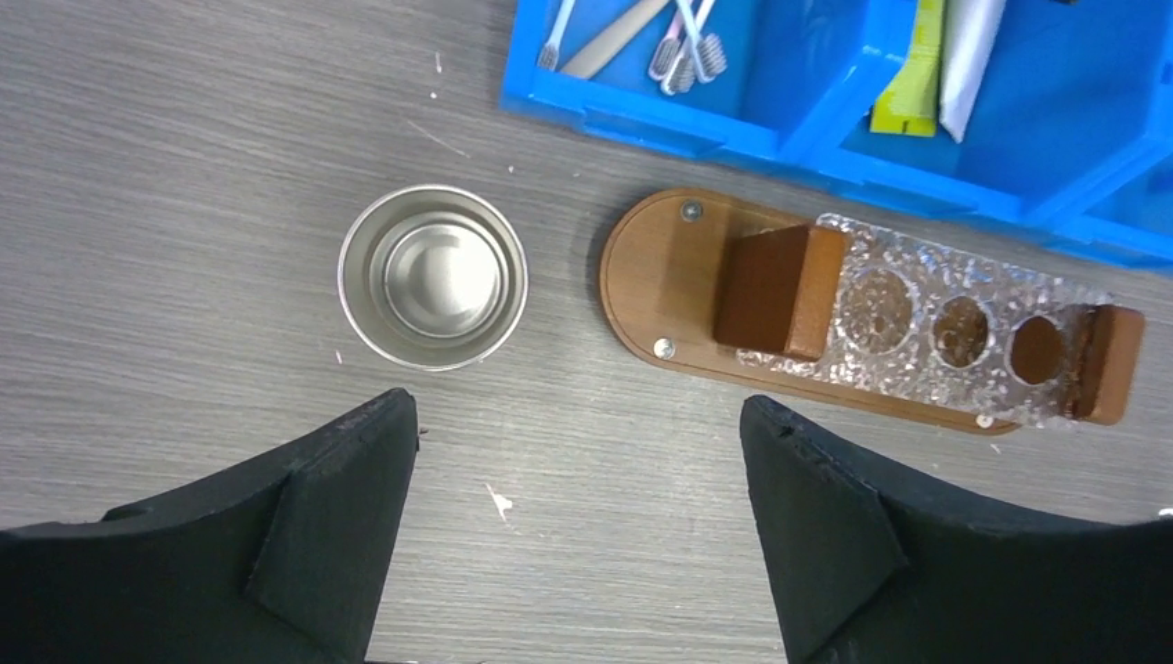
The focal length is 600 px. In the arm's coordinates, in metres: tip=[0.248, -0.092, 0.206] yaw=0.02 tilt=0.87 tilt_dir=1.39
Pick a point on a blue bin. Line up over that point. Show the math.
Blue bin: pixel (1040, 180)
Spot straight below the gripper: (506, 359)
Error right in the picture: about 0.290 m
Error up in the picture: about 0.098 m
Picture right, in the arm's axes = (cos(yaw), sin(yaw)) = (cos(0.02), sin(0.02)) = (1.000, 0.020)
Picture up, in the arm's axes = (-sin(yaw), cos(yaw)) = (-0.020, 1.000)
Move = error right * picture right + error up * picture up = 0.290 * (1.000, 0.020) + 0.098 * (-0.020, 1.000) = (0.288, 0.104) m
Target = tip + move = (0.248, -0.092) + (0.288, 0.104) = (0.536, 0.012) m
Distance to move = sqrt(0.288^2 + 0.104^2) = 0.306 m
Lined up already (within 0.02 m)? 0.306 >= 0.02, so no
